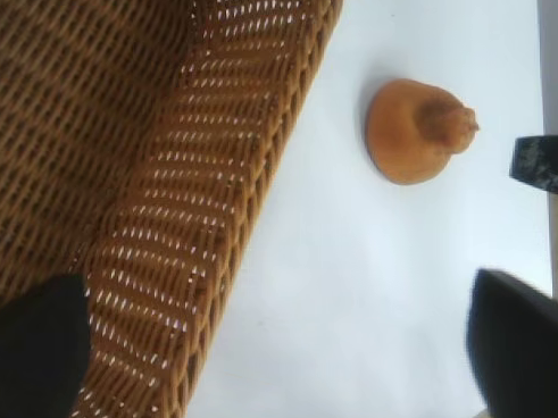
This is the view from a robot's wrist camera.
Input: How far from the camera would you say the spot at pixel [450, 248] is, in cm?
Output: 56.8 cm
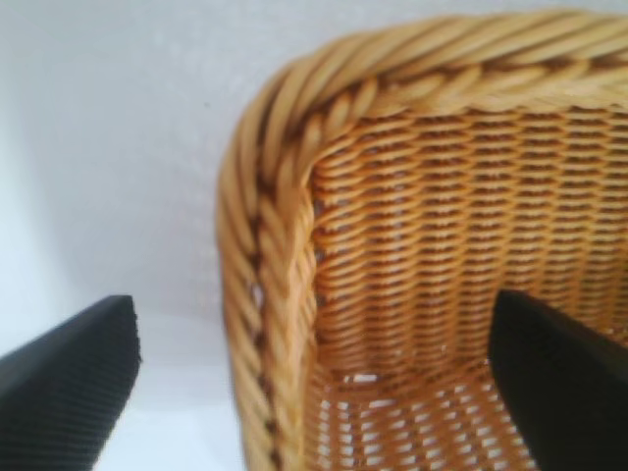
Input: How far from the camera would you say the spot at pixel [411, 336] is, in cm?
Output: 24.0 cm
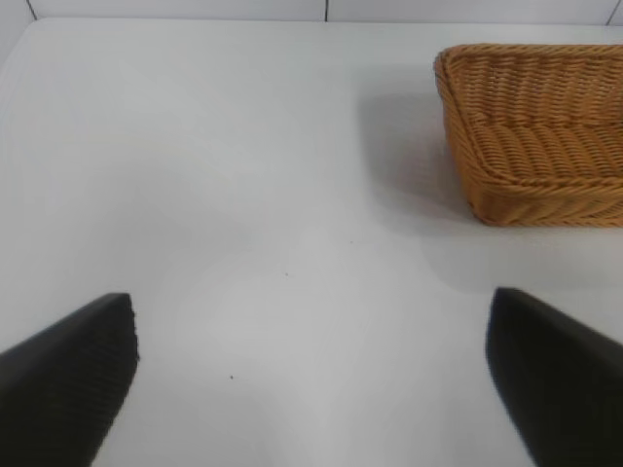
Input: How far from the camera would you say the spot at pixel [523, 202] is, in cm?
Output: 40.0 cm
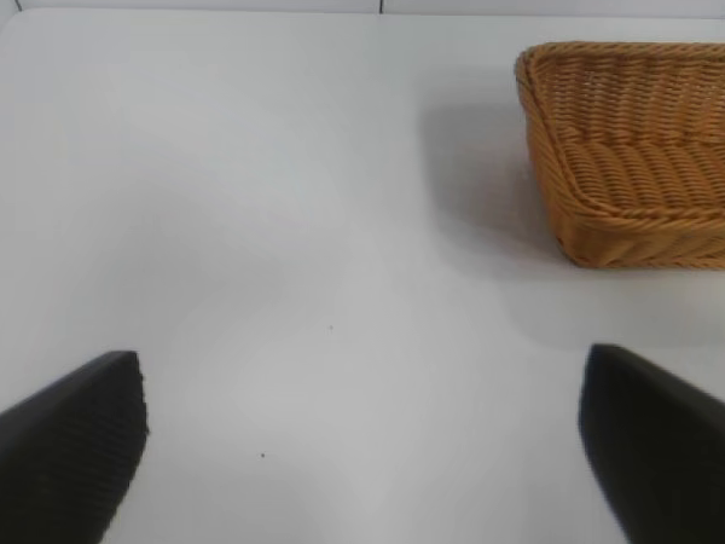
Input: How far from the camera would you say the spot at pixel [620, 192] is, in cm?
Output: 50.4 cm
